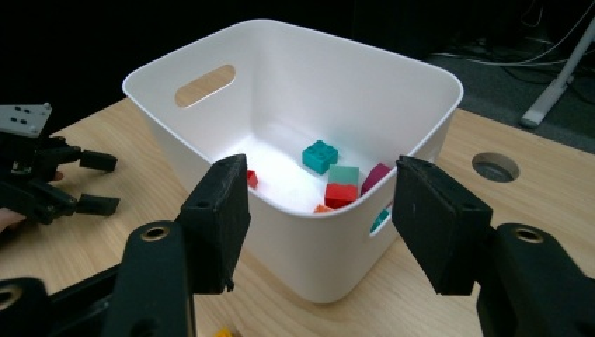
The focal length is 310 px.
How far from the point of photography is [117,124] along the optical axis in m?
0.497

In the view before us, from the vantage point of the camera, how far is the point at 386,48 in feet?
4.961

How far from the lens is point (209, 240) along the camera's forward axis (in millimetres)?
72

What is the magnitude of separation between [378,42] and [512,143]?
1299mm

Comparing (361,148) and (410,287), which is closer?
(410,287)

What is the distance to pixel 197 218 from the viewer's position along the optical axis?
70mm

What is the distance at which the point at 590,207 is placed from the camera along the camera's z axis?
0.307 meters

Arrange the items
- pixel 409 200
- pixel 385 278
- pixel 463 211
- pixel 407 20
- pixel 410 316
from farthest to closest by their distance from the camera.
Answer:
pixel 407 20
pixel 385 278
pixel 410 316
pixel 409 200
pixel 463 211

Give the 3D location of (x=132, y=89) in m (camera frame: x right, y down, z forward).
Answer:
(-0.153, -0.074, 0.283)

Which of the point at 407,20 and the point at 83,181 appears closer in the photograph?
the point at 83,181

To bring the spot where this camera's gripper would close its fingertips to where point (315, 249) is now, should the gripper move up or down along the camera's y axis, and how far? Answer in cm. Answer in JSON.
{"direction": "down", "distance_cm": 4.1}

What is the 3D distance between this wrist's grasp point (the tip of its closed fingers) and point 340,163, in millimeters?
264

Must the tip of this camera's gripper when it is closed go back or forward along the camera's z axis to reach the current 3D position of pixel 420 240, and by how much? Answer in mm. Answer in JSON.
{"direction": "back", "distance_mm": 27}

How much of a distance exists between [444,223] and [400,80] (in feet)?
0.734

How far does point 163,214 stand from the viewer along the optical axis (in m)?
0.356

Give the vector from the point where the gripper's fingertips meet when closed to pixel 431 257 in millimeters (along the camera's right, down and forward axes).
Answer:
(26, 17, -33)

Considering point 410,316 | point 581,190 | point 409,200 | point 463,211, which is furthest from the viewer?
point 581,190

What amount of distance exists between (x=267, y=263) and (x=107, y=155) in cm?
28.4

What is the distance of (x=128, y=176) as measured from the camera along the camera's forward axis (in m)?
0.408

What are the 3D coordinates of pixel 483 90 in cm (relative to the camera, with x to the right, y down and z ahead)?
(93.3, -38.9, 151.4)

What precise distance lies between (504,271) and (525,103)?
1733mm

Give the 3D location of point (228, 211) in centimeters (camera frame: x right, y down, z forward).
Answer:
(-1.8, 1.1, 7.9)

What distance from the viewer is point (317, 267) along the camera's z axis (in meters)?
0.198

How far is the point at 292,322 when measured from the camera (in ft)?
0.851

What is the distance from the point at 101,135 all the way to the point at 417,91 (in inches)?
18.32

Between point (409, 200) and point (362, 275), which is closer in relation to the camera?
point (409, 200)

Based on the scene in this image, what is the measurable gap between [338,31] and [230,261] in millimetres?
1573
